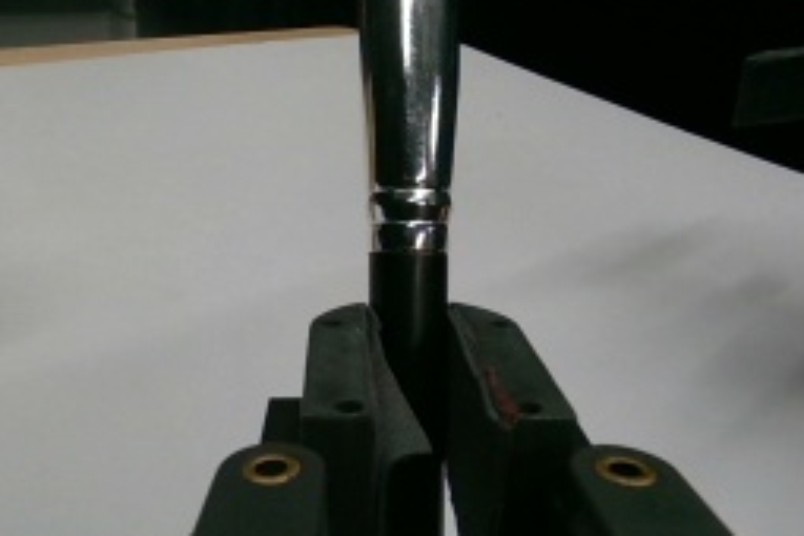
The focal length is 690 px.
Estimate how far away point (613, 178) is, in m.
0.390
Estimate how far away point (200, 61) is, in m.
0.447
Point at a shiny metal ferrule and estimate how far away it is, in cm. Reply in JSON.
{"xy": [408, 26], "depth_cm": 8.5}
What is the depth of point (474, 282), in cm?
27.2
